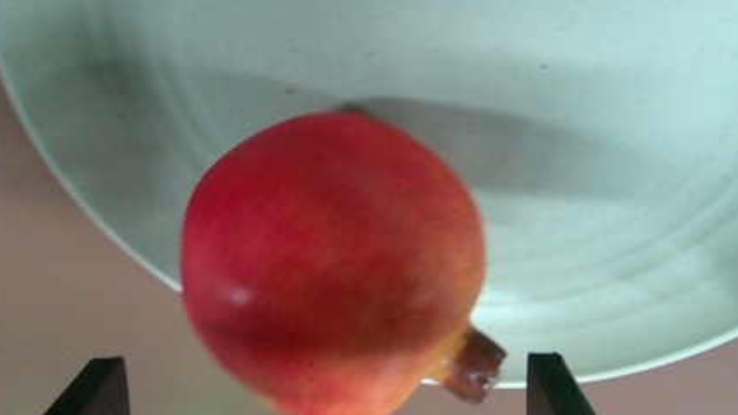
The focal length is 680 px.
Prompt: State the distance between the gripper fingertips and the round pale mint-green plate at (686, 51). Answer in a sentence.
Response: The Euclidean distance from the gripper fingertips to the round pale mint-green plate at (686, 51) is 12 centimetres.

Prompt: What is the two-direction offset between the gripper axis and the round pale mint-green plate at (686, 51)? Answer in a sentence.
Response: The alignment correction needed for the round pale mint-green plate at (686, 51) in the gripper's own frame is 9 centimetres to the right and 8 centimetres up.

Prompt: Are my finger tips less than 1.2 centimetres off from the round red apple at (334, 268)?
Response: no

